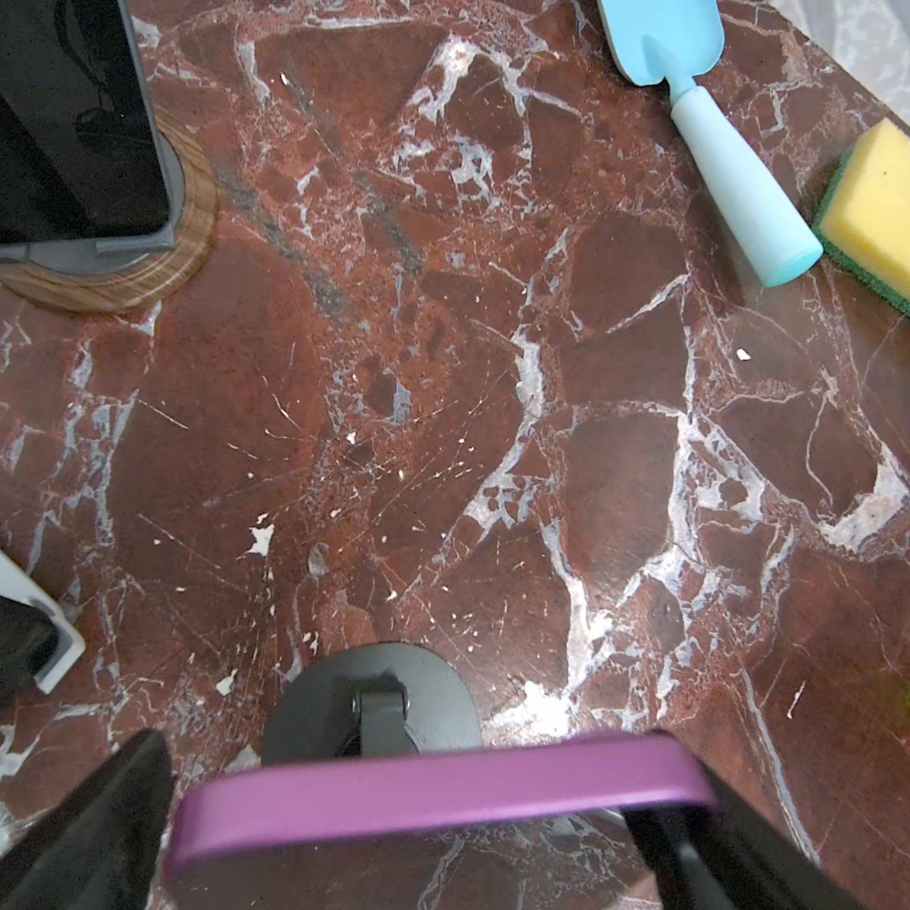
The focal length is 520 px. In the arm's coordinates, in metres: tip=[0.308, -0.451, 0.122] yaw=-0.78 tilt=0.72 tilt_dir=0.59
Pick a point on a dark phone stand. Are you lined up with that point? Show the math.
Dark phone stand: pixel (371, 697)
Going straight down, the gripper lands at: (400, 765)
Gap right in the image ≈ 0.007 m, ignoring height (the point only appears left of the landing spot because of the viewpoint)
Gap up in the image ≈ -0.004 m
Image right, in the arm's axes = (cos(yaw), sin(yaw)) = (cos(-0.78), sin(-0.78)) = (0.711, -0.703)
Image up, in the arm's axes = (-sin(yaw), cos(yaw)) = (0.703, 0.711)
Move = gap right × image right + gap up × image up = 0.007 × (0.711, -0.703) + (-0.004) × (0.703, 0.711) = (0.002, -0.008) m
Goal = tip + move = (0.308, -0.451) + (0.002, -0.008) = (0.310, -0.459) m
Distance to move = √(0.002² + (-0.008)²) = 0.008 m
Lined up (within 0.02 m)? 0.008 < 0.02, so yes
